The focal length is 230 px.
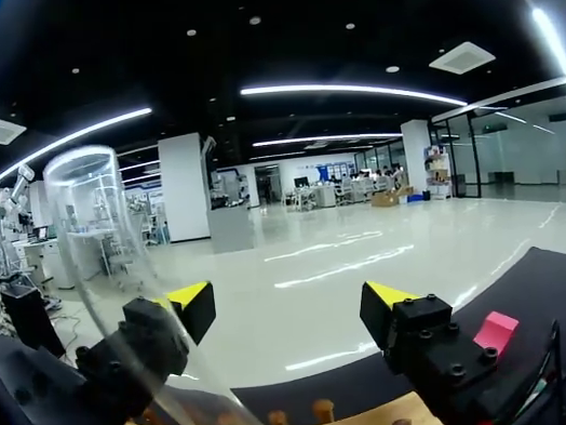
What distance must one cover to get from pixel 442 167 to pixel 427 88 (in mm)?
2134

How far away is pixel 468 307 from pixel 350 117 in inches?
217.93

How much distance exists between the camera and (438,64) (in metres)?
2.67

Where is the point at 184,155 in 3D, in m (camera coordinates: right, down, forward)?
(-2.090, -1.185, 4.391)

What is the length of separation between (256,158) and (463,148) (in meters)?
5.38

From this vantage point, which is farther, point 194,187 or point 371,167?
point 371,167

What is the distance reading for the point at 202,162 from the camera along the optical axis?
4471 millimetres

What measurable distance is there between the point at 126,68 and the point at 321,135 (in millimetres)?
4386

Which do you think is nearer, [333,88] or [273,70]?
[273,70]

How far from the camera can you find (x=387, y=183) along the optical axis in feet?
18.18

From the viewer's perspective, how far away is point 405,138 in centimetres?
535.7

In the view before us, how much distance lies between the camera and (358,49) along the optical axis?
2748mm

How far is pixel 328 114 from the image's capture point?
191.79 inches

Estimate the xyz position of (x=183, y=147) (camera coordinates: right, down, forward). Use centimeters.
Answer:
(-212.9, -135.2, 438.1)

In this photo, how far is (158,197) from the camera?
4721 mm

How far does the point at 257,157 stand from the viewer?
5412 millimetres

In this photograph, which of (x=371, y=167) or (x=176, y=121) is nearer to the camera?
(x=176, y=121)
